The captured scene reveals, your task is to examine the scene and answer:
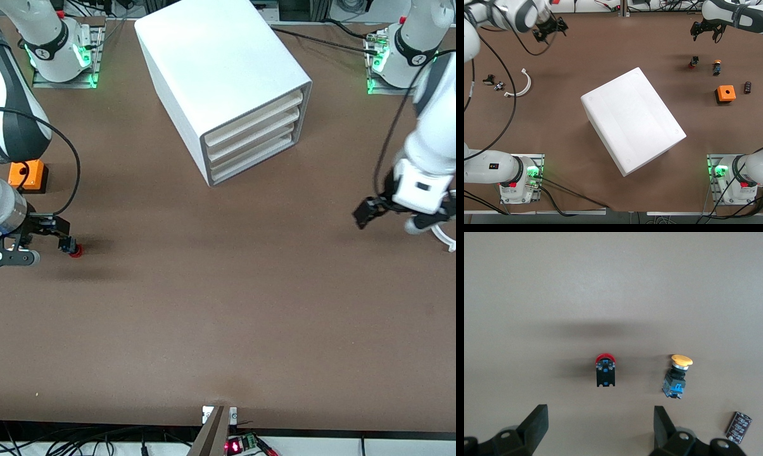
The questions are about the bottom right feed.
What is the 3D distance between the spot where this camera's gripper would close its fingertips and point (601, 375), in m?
0.126

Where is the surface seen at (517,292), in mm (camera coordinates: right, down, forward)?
(-174, -93, 321)

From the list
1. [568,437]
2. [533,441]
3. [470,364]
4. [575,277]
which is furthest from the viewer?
[568,437]

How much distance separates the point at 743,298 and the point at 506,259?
0.443 metres

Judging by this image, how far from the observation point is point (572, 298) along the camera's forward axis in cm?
32.9

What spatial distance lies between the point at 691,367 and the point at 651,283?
0.619 feet

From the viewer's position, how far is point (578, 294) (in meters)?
0.328

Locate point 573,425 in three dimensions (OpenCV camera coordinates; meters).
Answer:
(-0.088, 0.171, 0.384)

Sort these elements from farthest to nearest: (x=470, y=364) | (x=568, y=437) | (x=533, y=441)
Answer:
(x=568, y=437), (x=470, y=364), (x=533, y=441)

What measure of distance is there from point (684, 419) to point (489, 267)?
1.596ft

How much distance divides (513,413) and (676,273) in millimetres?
425

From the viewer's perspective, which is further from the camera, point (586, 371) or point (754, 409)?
point (754, 409)

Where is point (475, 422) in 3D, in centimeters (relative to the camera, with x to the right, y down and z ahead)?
(-28.5, 16.1, 36.8)

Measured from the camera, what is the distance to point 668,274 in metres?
0.331

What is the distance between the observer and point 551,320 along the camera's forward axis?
1.100 ft

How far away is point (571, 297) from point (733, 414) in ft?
1.413

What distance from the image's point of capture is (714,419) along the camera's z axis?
405 millimetres

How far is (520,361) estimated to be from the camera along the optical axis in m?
0.348

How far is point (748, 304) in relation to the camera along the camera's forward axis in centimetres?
35.3

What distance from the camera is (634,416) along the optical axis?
1.277ft

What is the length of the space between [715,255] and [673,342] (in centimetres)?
17.7

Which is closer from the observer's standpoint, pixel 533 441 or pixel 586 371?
pixel 533 441

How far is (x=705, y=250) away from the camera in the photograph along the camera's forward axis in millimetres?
326

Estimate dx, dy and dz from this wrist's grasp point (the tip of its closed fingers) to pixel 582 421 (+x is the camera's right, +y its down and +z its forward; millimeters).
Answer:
(-57, 103, 220)

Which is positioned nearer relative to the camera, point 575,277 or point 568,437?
point 575,277

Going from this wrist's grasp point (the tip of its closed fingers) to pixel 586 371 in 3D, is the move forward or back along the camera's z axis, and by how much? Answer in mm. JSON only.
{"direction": "forward", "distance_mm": 197}

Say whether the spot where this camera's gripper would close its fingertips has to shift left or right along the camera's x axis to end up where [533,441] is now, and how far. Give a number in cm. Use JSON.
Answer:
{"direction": "left", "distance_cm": 4.5}
